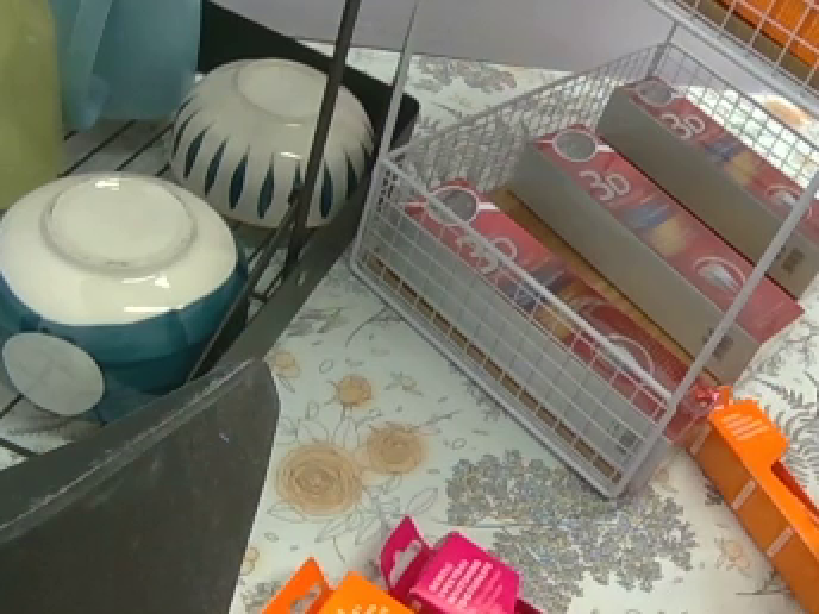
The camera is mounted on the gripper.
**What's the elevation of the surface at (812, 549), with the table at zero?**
~3.4 cm

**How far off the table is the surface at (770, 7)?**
~25.4 cm

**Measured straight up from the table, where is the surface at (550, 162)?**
~5.2 cm

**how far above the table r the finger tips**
~26.9 cm

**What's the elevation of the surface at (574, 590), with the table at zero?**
~0.0 cm

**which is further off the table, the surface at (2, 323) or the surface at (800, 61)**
the surface at (800, 61)

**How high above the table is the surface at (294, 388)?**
~0.0 cm

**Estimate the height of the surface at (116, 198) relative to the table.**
~9.1 cm

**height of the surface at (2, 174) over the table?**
~4.8 cm

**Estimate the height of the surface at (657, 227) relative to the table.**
~5.2 cm

